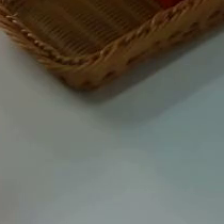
Question: When you look at this photo, can you tell me which of the two, the basket at pixel [81, 58] or the surface at [115, 0], is positioned farther away from the camera that took it?
Answer: The surface at [115, 0]

Question: Judging from the image, how far is the basket at pixel [81, 58] from the surface at [195, 65]?
Answer: Approx. 125 mm

Question: how far away is the surface at [79, 157] from the camera in this shot
Answer: Approx. 536 mm

Question: Report the depth value at the surface at [168, 181].
Answer: Approx. 508 mm

Question: Estimate the distance between the camera and the surface at [193, 93].
Answer: Approx. 579 mm

Question: Please determine how far apart the surface at [167, 139] and the surface at [96, 105] are.
Answer: Approx. 76 mm

